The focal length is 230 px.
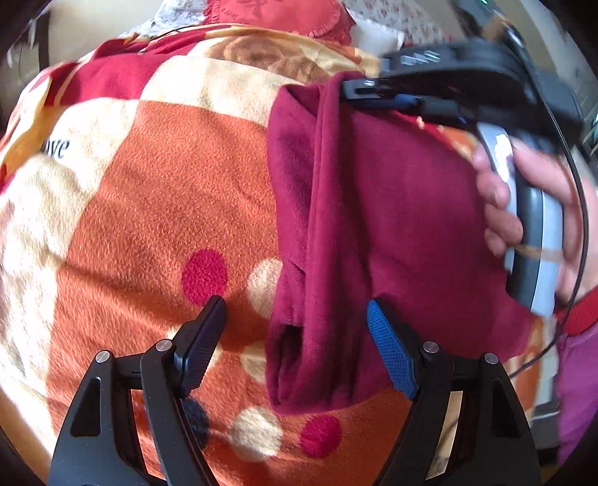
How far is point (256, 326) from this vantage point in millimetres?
125

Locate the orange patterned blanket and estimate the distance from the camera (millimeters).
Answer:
[157, 209], 122 millimeters

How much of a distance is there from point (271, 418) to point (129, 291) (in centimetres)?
10.6

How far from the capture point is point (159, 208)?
4.85 inches

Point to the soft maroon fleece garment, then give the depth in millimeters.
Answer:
(392, 224), 136 millimeters

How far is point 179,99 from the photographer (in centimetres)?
13.3

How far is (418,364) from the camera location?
65 millimetres

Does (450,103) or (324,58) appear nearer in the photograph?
(450,103)

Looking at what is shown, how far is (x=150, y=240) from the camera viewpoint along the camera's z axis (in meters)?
0.115

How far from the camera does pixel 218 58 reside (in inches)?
7.18

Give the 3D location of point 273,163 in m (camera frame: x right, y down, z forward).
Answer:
(-0.014, -0.051, 0.140)

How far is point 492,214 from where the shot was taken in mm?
101

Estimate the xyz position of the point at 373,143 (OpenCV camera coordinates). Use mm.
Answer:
(59, -76, 155)

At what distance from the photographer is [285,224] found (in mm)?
136

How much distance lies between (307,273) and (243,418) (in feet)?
0.293

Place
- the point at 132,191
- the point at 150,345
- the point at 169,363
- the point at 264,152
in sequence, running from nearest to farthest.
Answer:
the point at 169,363
the point at 150,345
the point at 132,191
the point at 264,152

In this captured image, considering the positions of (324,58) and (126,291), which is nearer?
(126,291)

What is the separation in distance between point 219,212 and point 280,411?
124mm

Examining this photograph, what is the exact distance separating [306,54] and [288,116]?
198 mm
